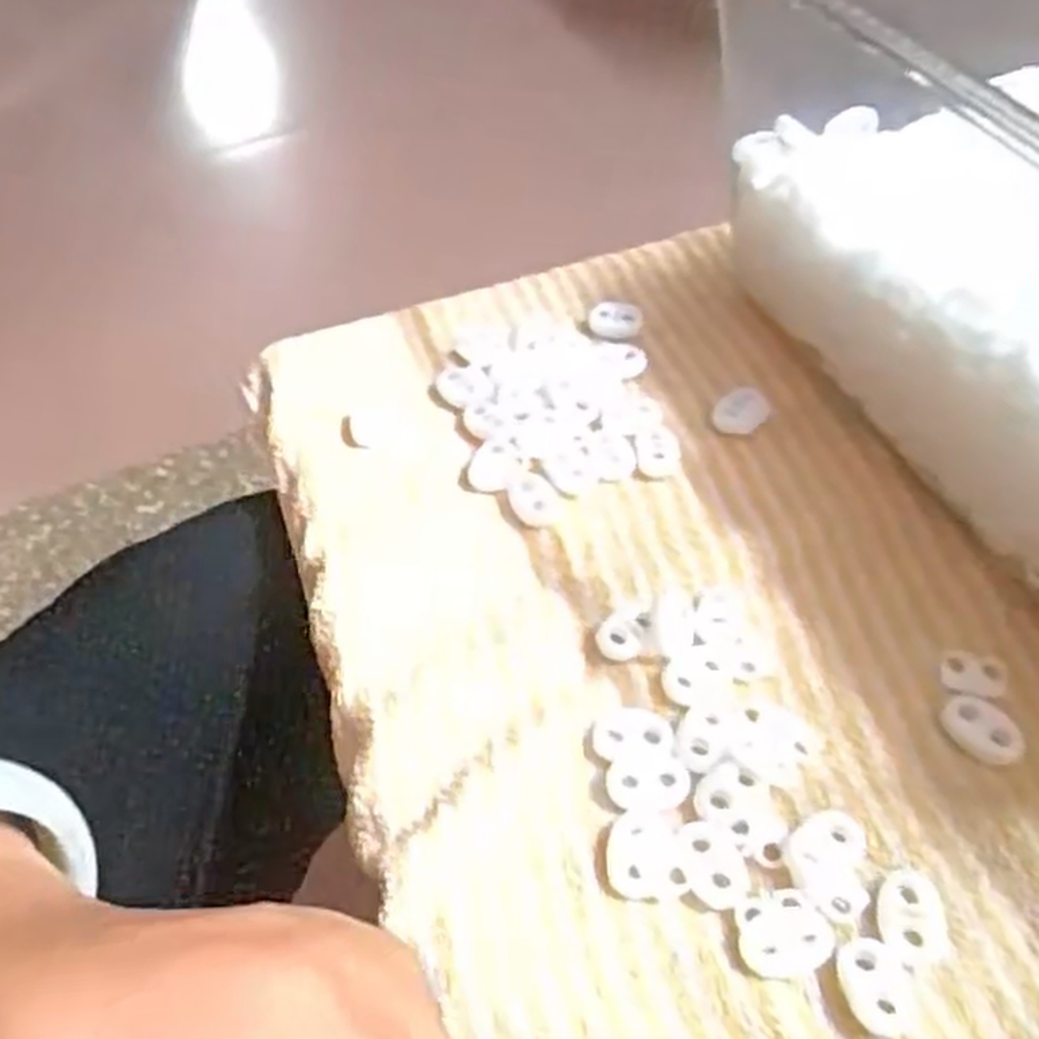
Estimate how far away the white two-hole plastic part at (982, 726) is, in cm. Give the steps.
Opposite edges: (944, 703), (1022, 758)
True size ≈ 2.6 cm
Size in pixels = √((1022 - 944)² + (758 - 703)²) = 95 px
Focal length ≈ 1000 px
Distance = focal length · true size / size in pixels = 1000 · 2.6 / 95 = 27.4 cm
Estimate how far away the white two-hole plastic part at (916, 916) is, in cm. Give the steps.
Opposite edges: (912, 869), (912, 964)
True size ≈ 2.3 cm
Size in pixels = 964 - 869 = 95 px
Distance = focal length · true size / size in pixels = 1000 · 2.3 / 95 = 24.2 cm
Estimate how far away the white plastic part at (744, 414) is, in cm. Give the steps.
Opposite edges: (711, 411), (771, 411)
True size ≈ 2.2 cm
Size in pixels = 771 - 711 = 60 px
Distance = focal length · true size / size in pixels = 1000 · 2.2 / 60 = 36.7 cm
